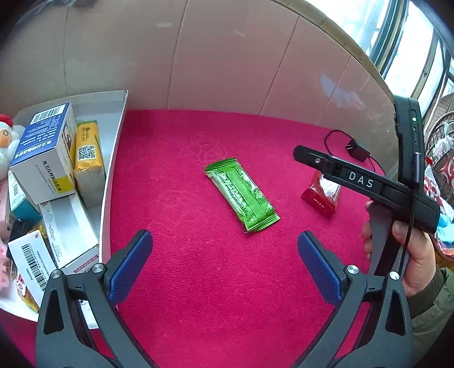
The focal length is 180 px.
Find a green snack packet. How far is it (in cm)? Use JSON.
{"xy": [252, 209], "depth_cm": 17.9}
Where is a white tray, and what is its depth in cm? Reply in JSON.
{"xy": [106, 107], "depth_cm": 22.1}
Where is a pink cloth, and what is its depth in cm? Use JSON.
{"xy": [218, 295], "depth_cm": 12.7}
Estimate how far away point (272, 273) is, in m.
0.150
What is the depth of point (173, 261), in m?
0.136
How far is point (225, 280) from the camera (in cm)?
13.7
